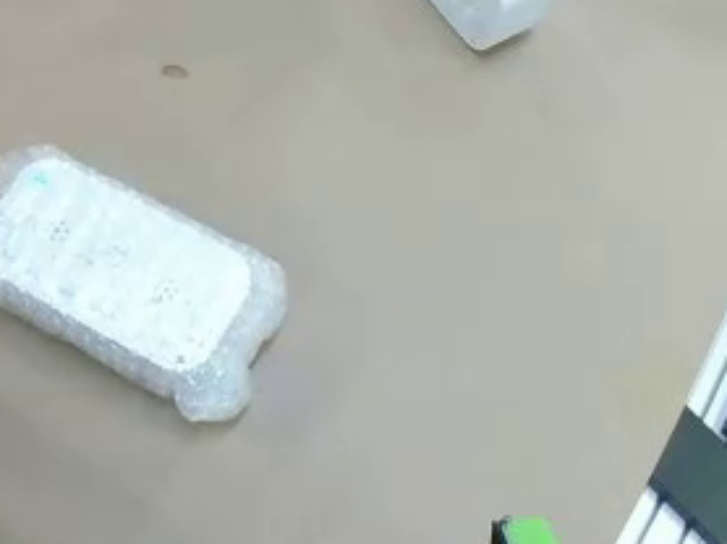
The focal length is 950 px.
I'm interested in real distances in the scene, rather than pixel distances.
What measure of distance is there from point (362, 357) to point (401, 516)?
8.8 cm

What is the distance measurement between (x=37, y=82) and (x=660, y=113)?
393 mm

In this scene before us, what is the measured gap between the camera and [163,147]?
0.534m

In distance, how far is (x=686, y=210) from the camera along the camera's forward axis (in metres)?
0.572

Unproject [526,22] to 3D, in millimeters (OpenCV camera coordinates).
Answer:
(105, -154, 573)

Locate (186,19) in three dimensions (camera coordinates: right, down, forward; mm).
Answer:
(-106, -158, 567)

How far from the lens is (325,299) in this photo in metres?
0.517

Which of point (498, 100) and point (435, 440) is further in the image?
point (498, 100)

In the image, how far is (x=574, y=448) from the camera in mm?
510

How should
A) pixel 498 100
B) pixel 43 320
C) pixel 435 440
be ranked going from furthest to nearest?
pixel 498 100 > pixel 435 440 > pixel 43 320

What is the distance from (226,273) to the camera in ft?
1.507

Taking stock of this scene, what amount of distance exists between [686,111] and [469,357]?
0.760ft

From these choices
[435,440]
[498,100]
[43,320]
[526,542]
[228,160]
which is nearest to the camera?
[526,542]

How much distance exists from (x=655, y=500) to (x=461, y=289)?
0.253 m

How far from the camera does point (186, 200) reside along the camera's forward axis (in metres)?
0.525

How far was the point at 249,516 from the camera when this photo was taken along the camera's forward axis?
1.546ft

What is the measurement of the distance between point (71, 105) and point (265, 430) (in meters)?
0.224

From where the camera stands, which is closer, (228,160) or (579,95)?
(228,160)

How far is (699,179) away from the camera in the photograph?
0.580 metres

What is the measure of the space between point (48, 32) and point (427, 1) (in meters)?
0.242

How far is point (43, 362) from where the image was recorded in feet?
1.580

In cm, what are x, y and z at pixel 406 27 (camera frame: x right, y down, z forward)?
(3.0, -15.4, 58.7)

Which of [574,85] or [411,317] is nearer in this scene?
[411,317]
